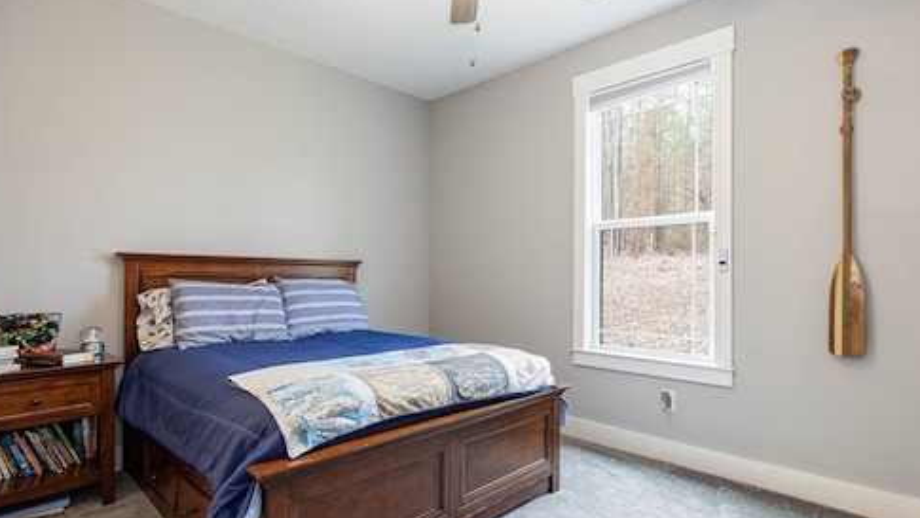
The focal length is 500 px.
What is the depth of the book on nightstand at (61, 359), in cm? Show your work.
Edges: (19, 359), (101, 358)
Actual size ≈ 37.6 cm
Size in the image = sqrt((101 - 19)^2 + (359 - 358)^2) = 82 px
Depth = focal length * actual size / size in the image = 500 * 37.6 / 82 = 229.3 cm
